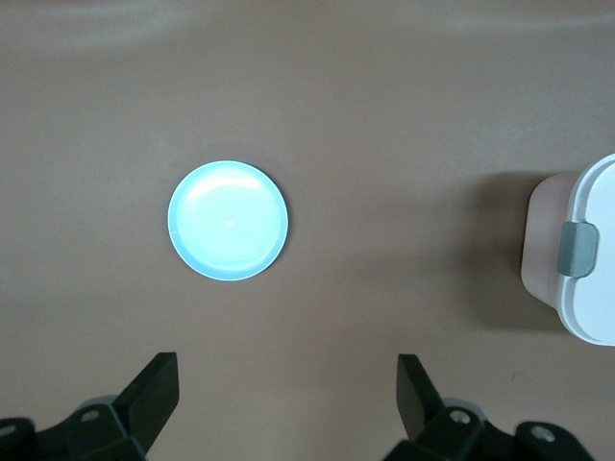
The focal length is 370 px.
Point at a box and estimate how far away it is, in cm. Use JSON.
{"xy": [591, 250], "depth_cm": 43.7}
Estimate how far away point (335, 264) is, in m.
0.600
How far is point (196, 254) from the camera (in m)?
0.593
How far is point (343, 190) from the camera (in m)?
0.585
